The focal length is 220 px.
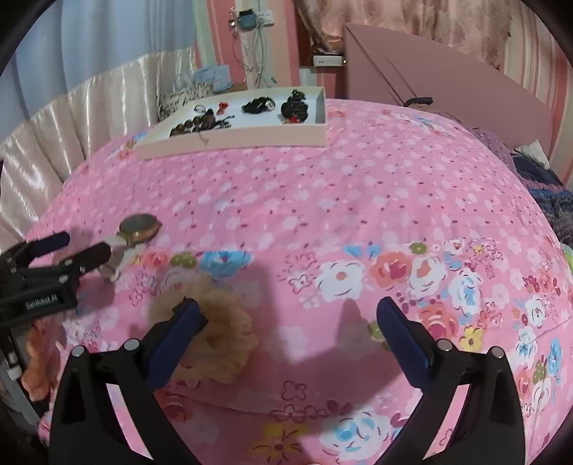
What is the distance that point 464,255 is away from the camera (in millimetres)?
148

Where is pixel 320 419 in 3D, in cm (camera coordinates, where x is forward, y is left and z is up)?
(8.9, -1.8, -10.2)

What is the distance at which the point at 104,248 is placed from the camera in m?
0.133

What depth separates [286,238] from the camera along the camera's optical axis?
0.180 meters

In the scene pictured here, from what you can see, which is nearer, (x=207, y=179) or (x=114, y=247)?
(x=114, y=247)

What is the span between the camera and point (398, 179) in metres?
0.219

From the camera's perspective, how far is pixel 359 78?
0.824 meters

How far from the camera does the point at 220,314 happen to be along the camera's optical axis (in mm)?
137

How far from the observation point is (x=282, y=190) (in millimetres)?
224

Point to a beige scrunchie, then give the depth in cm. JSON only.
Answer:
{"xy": [222, 340], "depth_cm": 12.5}

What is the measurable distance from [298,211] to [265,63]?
3.703 ft

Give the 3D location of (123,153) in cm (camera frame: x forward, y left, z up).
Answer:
(35.4, 35.3, 17.5)

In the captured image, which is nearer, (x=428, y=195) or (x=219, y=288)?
(x=219, y=288)

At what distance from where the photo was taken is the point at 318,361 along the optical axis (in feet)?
0.371

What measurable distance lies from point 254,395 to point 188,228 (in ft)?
0.520

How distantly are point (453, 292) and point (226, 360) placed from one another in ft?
0.549

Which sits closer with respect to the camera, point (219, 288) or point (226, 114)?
point (219, 288)

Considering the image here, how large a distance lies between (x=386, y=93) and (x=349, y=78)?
0.203 meters
